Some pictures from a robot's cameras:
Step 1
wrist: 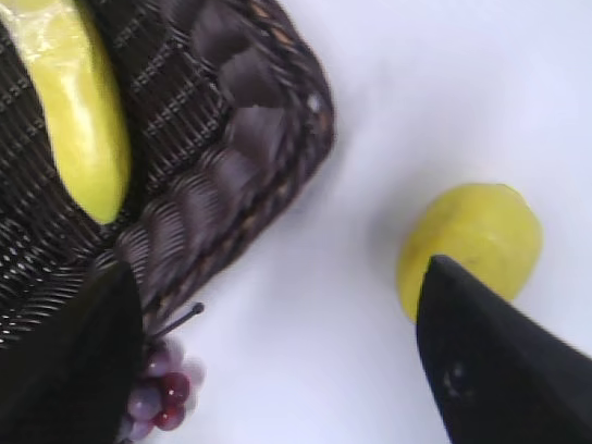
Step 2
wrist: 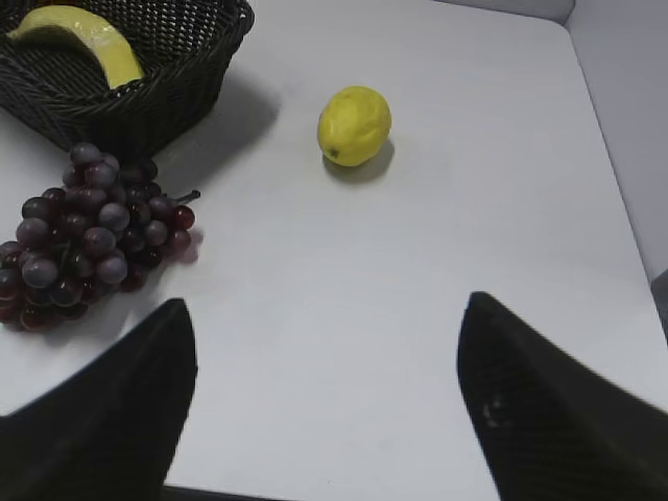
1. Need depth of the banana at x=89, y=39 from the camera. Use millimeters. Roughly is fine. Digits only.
464
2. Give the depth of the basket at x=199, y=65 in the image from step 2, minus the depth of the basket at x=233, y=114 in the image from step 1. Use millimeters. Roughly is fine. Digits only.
126
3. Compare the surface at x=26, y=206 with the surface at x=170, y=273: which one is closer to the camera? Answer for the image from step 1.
surface at x=170, y=273
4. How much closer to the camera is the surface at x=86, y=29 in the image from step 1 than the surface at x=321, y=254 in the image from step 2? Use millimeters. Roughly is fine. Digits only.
164
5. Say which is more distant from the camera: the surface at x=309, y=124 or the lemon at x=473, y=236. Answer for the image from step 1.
lemon at x=473, y=236
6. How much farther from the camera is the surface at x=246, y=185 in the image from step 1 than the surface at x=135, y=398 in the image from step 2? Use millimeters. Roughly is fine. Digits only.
125
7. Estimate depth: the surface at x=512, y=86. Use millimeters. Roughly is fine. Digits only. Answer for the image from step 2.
554
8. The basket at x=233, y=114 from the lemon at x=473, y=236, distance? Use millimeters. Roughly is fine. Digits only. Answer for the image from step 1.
126
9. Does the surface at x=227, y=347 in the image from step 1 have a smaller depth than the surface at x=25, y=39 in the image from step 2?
Yes
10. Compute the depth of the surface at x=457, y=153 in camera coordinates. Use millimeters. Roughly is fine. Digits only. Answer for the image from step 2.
486
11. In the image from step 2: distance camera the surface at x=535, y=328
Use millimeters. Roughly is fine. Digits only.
380
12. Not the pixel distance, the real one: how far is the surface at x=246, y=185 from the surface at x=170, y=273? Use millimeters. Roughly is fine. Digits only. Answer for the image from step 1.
45
